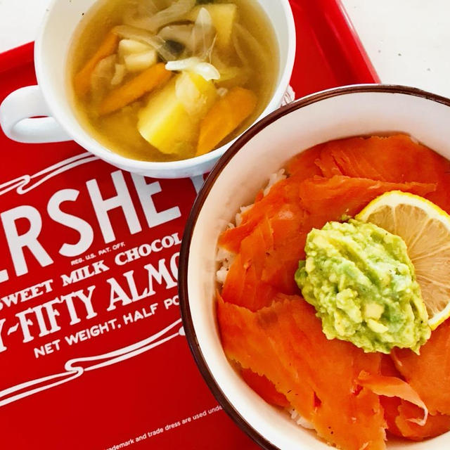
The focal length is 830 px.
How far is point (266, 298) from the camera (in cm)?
34.2
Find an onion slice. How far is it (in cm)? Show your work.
Location: (195, 67)
Edges: (167, 62), (219, 73)
Size in the image = √((219 − 167)² + (73 − 62)²) = 53 px
True size ≈ 2.4 cm
Depth = focal length × true size / size in the image = 830 × 2.4 / 53 = 37.6 cm
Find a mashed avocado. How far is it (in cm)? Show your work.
Location: (363, 287)
Edges: (313, 230), (418, 351)
Size in the image = √((418 − 313)² + (351 − 230)²) = 160 px
True size ≈ 6.2 cm
Depth = focal length × true size / size in the image = 830 × 6.2 / 160 = 32.2 cm
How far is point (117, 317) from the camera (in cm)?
38.4
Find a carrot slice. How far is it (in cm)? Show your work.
Location: (135, 88)
Edges: (98, 111), (168, 70)
Size in the image = √((168 − 98)² + (111 − 70)²) = 81 px
True size ≈ 3.7 cm
Depth = focal length × true size / size in the image = 830 × 3.7 / 81 = 37.9 cm
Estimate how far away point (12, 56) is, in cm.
41.5
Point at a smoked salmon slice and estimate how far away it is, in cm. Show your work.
Location: (348, 195)
Edges: (301, 202), (435, 184)
Size in the image = √((435 − 301)² + (202 − 184)²) = 135 px
True size ≈ 5.6 cm
Depth = focal length × true size / size in the image = 830 × 5.6 / 135 = 34.4 cm
